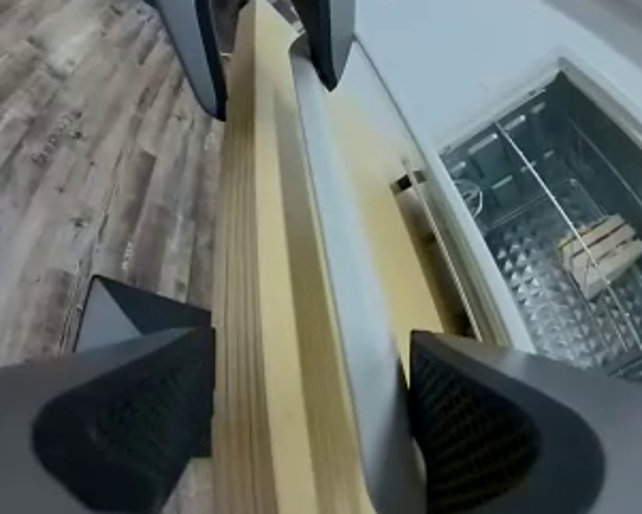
Question: Work out which of the spot at pixel (502, 47) and the spot at pixel (261, 212) is closer to the camera.
Answer: the spot at pixel (261, 212)

Question: What's the depth of the spot at pixel (359, 329) in this frame in cm?
Answer: approx. 9.9 centimetres

Question: depth from camera for the spot at pixel (596, 314)
In cm, please.
Answer: approx. 40.2 centimetres

Question: Pick the farther one: the spot at pixel (312, 92) or the spot at pixel (82, 58).
Answer: the spot at pixel (82, 58)

Question: Let me know the depth of the spot at pixel (542, 318). In cm, please.
Answer: approx. 44.9 centimetres

Question: I'd like to know the distance between the spot at pixel (82, 58) and the spot at pixel (261, 212). In cm, please.
Answer: approx. 124.5 centimetres

